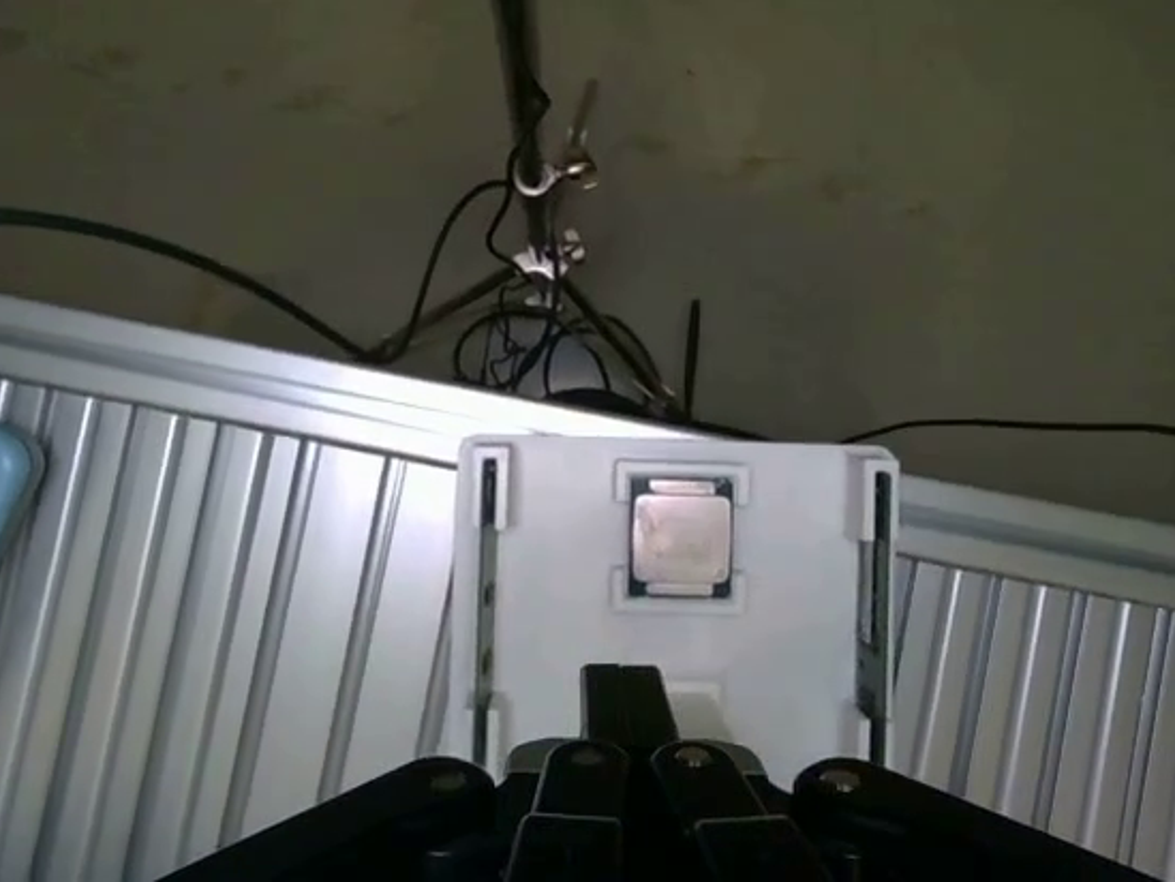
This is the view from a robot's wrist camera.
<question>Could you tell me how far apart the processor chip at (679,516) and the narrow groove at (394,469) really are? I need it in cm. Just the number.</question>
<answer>13.0</answer>
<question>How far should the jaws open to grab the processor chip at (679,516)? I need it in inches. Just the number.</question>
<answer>1.7</answer>
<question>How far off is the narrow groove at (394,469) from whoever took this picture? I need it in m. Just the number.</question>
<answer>0.384</answer>
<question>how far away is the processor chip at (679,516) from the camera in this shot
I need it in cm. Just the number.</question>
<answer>36.2</answer>
